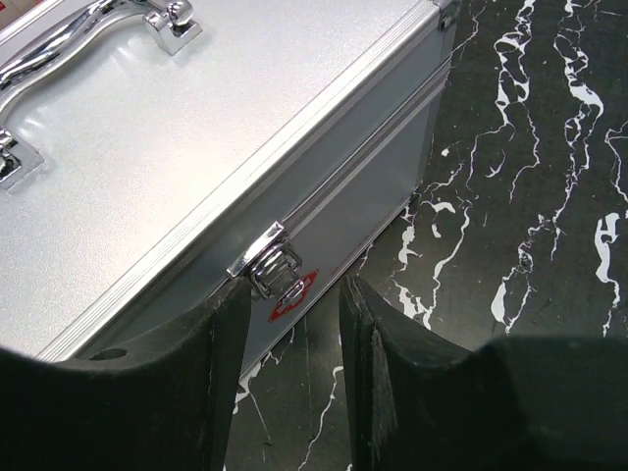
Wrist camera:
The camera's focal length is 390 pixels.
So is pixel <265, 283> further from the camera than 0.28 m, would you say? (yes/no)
no

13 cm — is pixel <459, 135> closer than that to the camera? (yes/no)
no

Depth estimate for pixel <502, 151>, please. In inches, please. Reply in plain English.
The depth of pixel <502, 151> is 11.6 in.

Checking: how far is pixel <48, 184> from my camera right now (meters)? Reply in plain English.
In this image, the depth of pixel <48, 184> is roughly 0.134 m.

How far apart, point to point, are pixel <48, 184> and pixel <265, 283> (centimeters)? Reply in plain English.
Pixel <48, 184> and pixel <265, 283> are 8.5 cm apart.

